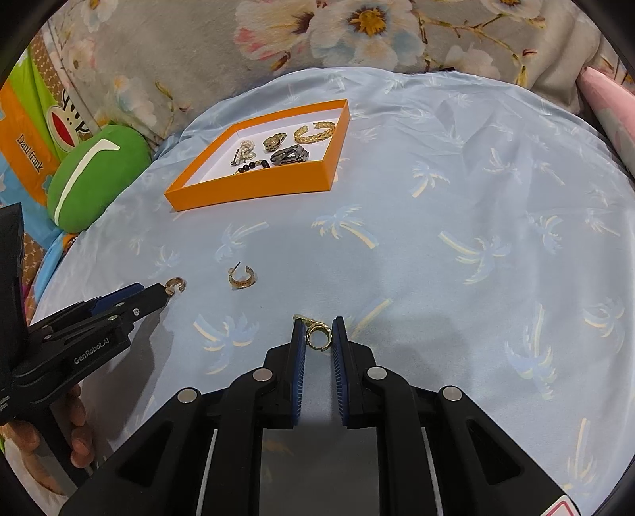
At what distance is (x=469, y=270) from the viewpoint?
0.429 ft

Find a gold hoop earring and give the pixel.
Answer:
[318, 336]

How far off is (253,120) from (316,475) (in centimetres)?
45.4

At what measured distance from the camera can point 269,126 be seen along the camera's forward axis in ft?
1.18

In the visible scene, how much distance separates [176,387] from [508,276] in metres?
0.22

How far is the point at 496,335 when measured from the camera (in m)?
0.10

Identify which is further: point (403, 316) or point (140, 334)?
point (140, 334)

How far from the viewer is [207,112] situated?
1.406ft

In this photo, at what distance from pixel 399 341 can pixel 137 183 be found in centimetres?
56.9

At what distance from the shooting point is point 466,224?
0.503 feet

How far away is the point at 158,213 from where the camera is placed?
0.953 ft

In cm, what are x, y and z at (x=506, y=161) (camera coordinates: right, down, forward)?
(18.9, -10.6, 17.7)

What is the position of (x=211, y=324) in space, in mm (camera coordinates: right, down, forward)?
(-72, 38, 150)

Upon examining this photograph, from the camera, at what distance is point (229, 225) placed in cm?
21.7

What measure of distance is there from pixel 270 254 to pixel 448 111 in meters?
0.31

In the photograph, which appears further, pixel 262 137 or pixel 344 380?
pixel 262 137

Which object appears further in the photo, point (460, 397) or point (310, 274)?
point (310, 274)

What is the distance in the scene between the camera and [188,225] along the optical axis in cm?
24.1
